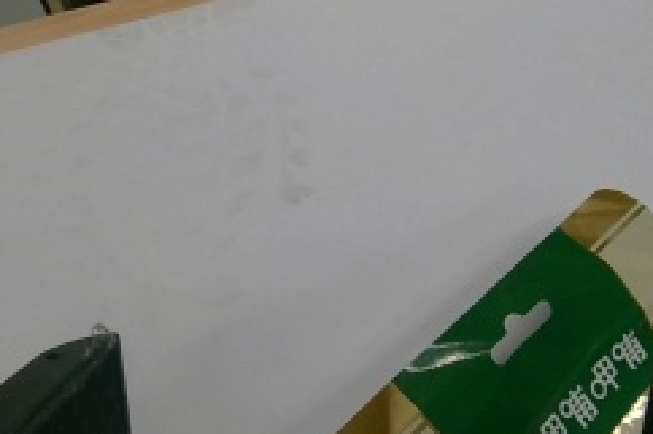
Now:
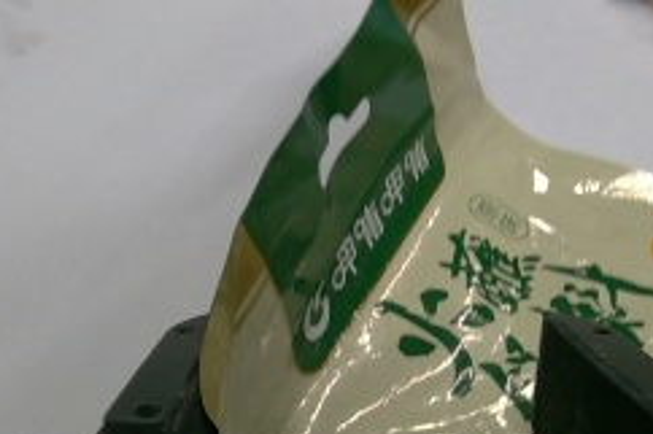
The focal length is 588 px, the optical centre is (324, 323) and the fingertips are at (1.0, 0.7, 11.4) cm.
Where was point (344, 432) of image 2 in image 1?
out of view
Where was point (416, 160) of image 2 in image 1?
[629, 351]
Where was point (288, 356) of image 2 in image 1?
out of view
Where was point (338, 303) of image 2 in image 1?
out of view
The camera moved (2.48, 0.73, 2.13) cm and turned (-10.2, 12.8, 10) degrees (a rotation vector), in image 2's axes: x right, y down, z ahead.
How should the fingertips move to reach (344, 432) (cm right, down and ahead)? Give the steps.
In image 1: out of view, so can't triangulate
Depth by eye ≈ 12.9 cm
Right of the camera = (x - centre x) · depth / focal length = (344 - 324) · 12.9 / 588 = 0.4 cm
Down from the camera = (y - centre y) · depth / focal length = (432 - 323) · 12.9 / 588 = 2.4 cm
Offset = (right, down, depth) - fingertips = (0.4, 2.4, 12.9) - (1.0, 0.7, 11.4) = (-0.6, 1.7, 1.5) cm
Would closing now pinch that exact spot? no
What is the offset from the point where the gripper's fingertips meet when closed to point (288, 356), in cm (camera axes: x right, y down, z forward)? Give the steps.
In image 1: out of view, so can't triangulate
Depth by eye ≈ 9.9 cm
Right of the camera = (x - centre x) · depth / focal length = (288 - 324) · 9.9 / 588 = -0.6 cm
Down from the camera = (y - centre y) · depth / focal length = (356 - 323) · 9.9 / 588 = 0.6 cm
Offset = (right, down, depth) - fingertips = (-0.6, 0.6, 9.9) - (1.0, 0.7, 11.4) = (-1.6, -0.1, -1.5) cm
Would closing now pinch that exact spot? yes
